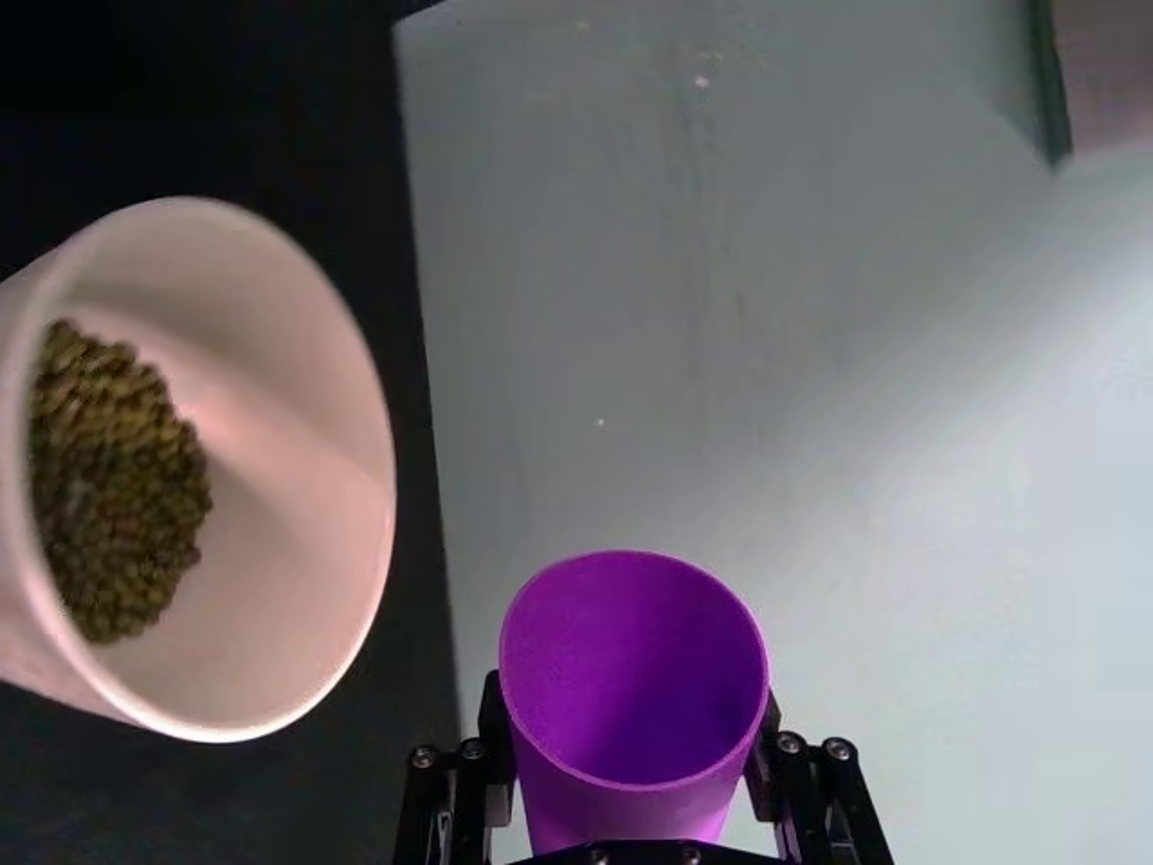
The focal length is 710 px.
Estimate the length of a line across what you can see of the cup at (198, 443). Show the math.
Real size ≈ 12.4 cm
Edges: (198, 200), (198, 739)
Size in the image = 739 − 200 = 539 px
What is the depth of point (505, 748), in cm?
13.8
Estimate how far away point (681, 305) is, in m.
0.707
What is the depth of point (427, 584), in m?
0.416
